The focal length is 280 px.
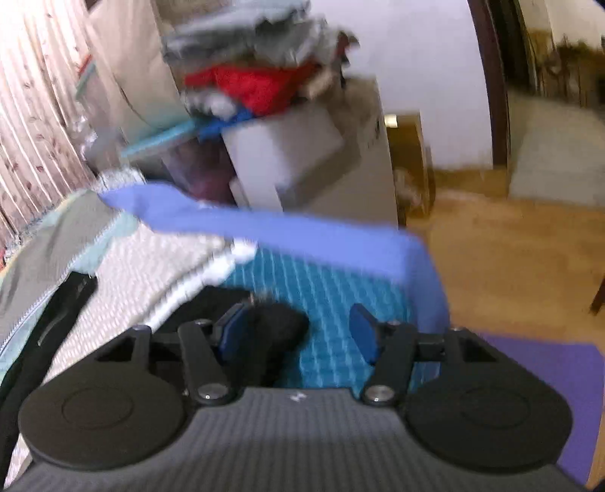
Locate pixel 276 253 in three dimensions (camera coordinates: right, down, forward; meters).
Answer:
(-0.022, 0.007, 0.311)

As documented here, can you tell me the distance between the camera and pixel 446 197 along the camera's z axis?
1.17 m

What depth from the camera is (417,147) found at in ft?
2.96

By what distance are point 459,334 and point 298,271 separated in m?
0.21

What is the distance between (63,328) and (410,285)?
0.47 meters

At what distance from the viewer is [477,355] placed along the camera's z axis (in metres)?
0.07

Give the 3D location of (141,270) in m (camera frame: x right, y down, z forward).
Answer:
(-0.218, 0.033, 0.362)

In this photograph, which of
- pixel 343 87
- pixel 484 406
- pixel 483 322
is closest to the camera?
pixel 484 406

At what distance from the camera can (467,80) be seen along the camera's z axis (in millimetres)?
790

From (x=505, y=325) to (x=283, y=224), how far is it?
74.9cm

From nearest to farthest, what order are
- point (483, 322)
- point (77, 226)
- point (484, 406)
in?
point (484, 406)
point (77, 226)
point (483, 322)

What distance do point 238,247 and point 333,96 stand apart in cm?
27.3

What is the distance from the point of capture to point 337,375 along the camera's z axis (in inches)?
7.17

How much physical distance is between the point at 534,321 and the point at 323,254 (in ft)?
2.61

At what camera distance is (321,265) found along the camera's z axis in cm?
27.7

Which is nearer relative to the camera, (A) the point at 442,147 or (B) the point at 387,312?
(B) the point at 387,312

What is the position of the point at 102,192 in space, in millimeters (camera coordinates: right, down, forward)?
(-456, -127, 552)

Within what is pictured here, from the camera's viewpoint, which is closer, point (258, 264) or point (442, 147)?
point (258, 264)

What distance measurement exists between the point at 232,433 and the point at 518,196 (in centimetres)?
145.0

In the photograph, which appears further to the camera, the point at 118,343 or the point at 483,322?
the point at 483,322

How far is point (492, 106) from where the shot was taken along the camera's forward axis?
2.635 feet

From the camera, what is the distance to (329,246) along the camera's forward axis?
0.30m

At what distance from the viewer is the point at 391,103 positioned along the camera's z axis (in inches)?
40.22
